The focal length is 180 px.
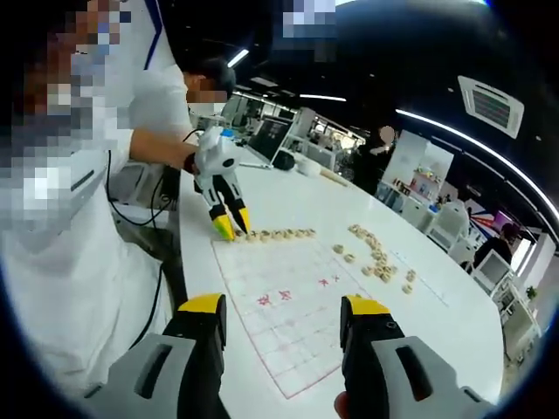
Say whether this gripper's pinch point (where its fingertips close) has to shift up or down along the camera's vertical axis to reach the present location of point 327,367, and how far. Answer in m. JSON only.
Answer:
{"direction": "down", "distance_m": 0.143}

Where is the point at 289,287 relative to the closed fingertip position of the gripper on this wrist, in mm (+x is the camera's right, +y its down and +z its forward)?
(-1, 67, 156)

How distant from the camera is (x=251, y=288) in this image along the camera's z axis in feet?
0.85

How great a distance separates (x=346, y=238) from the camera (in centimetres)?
50.6

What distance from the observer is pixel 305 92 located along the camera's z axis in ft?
14.68

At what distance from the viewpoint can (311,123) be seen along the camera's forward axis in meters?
4.76

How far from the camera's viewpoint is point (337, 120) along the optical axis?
468.8cm

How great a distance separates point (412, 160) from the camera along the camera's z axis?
3.51m

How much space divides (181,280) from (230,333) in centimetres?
16.4

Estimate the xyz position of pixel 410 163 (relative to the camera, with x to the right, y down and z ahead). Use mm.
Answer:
(3084, -1204, 3569)

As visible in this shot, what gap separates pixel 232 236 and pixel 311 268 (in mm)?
163

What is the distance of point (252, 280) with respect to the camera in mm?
274

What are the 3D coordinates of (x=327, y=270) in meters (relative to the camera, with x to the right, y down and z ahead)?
(0.089, 0.116, 0.354)

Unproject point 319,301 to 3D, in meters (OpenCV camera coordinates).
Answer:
(0.059, 0.146, 0.273)

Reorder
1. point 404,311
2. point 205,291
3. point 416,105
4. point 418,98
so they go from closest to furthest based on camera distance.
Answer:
point 205,291 → point 404,311 → point 418,98 → point 416,105

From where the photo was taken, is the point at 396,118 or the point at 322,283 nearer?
the point at 322,283

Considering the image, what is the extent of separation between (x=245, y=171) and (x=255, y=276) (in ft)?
1.85

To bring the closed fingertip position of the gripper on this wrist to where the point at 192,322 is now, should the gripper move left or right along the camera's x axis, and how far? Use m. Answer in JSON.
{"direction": "left", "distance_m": 0.055}

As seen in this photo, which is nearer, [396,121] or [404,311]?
[404,311]

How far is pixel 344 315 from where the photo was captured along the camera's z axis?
9.3 cm

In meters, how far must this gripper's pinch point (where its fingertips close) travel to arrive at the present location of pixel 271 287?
0.16

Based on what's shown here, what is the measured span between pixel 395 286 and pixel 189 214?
511mm

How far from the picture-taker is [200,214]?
0.38 metres

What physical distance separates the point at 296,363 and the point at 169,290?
235 millimetres

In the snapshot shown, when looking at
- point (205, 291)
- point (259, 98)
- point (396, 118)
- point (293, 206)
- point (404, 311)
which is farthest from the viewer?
point (259, 98)

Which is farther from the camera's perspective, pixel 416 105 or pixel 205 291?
pixel 416 105

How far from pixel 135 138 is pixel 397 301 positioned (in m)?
0.73
